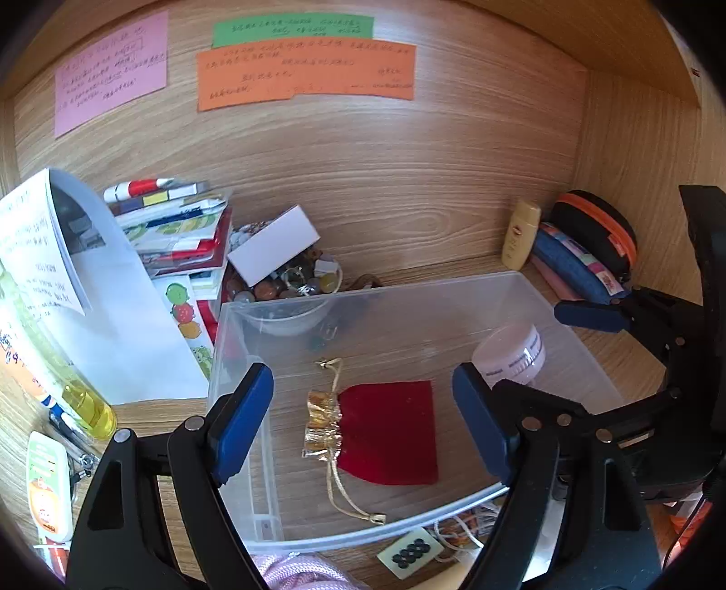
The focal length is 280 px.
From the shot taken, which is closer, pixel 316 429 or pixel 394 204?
pixel 316 429

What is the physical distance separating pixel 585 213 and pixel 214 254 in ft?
1.438

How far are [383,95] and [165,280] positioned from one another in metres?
0.250

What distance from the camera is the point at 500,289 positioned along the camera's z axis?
241 mm

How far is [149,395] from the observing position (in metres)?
0.189

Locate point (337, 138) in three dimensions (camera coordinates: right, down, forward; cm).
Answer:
(-2.5, -15.1, 24.0)

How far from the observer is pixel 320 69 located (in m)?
0.190

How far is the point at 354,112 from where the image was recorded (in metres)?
0.228

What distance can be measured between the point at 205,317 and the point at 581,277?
0.404m

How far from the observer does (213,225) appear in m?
0.156

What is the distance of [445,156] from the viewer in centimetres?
28.4

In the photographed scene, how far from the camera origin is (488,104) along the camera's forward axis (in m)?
0.252

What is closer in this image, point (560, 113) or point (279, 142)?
point (279, 142)

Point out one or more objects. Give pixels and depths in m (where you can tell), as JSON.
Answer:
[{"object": "pale pink round jar", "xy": [510, 353]}, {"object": "red velvet pouch", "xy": [389, 430], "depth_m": 0.172}, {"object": "white box", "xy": [272, 243], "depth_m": 0.210}, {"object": "yellow bottle", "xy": [86, 404]}, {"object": "white paper bag", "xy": [113, 318]}, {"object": "clear plastic bin", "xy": [454, 285]}]

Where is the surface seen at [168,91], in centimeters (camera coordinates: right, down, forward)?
(-17.5, -18.1, 15.2)

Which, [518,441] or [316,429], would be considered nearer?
[518,441]

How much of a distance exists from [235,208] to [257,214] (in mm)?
23

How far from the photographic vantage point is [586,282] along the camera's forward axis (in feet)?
0.873
